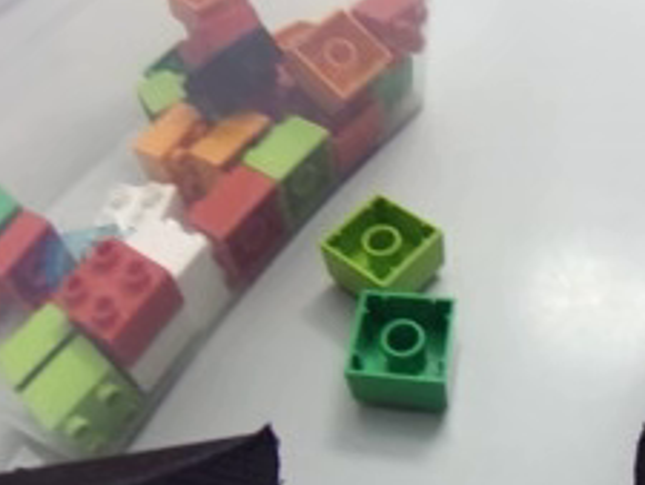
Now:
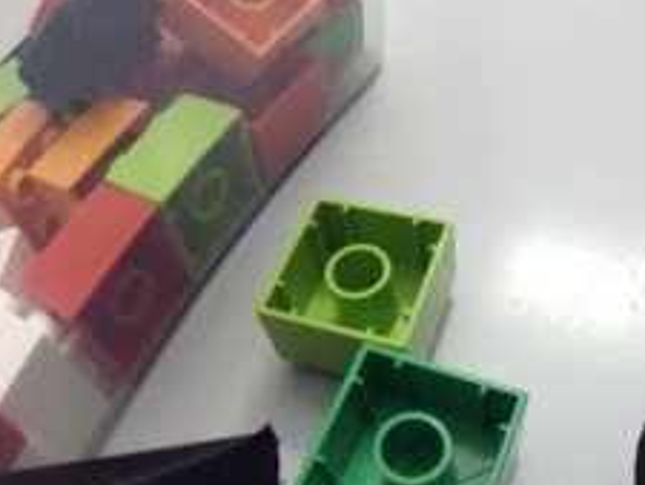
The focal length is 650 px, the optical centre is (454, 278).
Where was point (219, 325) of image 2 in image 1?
[301, 258]
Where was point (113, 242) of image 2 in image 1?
[247, 200]
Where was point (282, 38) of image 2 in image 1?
[357, 87]
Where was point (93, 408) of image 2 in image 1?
[221, 296]
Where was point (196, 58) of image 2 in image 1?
[301, 92]
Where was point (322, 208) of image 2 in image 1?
[376, 198]
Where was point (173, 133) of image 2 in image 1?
[286, 139]
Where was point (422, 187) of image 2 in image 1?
[438, 188]
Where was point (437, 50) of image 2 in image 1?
[463, 95]
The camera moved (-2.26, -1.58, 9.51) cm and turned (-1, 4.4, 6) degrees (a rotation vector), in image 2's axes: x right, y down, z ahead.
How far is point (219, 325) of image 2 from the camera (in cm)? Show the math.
Same point in image 1: (301, 258)
Lens distortion: too large to triangulate
Estimated depth ≈ 14.9 cm
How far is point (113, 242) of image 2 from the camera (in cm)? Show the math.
Same point in image 1: (247, 200)
Lens distortion: too large to triangulate
Estimated depth ≈ 11.9 cm
